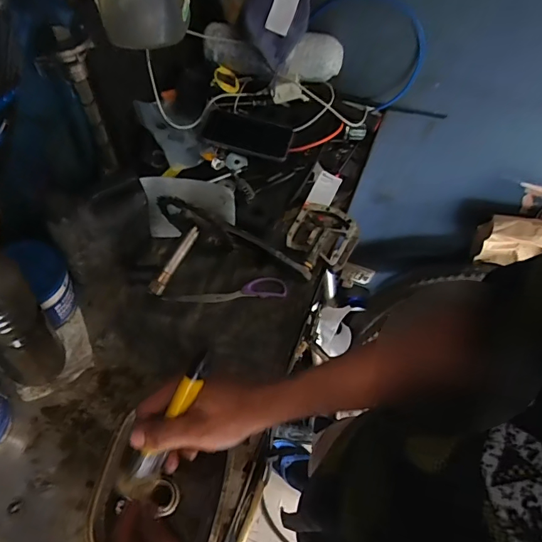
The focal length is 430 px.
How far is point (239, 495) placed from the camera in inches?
20.51

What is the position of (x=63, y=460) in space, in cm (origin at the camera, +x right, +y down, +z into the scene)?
(-26.7, 24.4, 51.7)

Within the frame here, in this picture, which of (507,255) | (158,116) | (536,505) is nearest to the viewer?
(536,505)

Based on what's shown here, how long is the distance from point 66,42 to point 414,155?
71.7 cm

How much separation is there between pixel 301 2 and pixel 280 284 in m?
0.480

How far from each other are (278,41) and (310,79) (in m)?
0.086

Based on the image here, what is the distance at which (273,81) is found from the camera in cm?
79.6

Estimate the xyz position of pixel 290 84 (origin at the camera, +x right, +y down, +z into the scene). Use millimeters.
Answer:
(31, -322, 773)

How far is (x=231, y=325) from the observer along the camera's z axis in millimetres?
636

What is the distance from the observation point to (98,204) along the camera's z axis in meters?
0.519

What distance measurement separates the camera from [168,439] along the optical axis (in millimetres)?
371

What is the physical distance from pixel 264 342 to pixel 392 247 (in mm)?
692

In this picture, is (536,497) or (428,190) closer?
(536,497)

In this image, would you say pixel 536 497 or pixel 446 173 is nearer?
pixel 536 497

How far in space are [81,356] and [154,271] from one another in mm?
162

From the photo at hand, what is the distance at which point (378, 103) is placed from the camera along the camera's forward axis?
2.958 ft

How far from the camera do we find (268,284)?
673 millimetres

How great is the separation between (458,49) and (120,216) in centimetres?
66.8

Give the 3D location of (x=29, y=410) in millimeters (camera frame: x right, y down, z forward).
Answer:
(-325, 188, 540)

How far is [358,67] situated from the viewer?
84.5 cm

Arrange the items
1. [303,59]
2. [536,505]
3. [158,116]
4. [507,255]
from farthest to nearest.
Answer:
1. [507,255]
2. [303,59]
3. [158,116]
4. [536,505]

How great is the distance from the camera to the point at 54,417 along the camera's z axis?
1.775 ft

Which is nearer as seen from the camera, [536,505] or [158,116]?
[536,505]
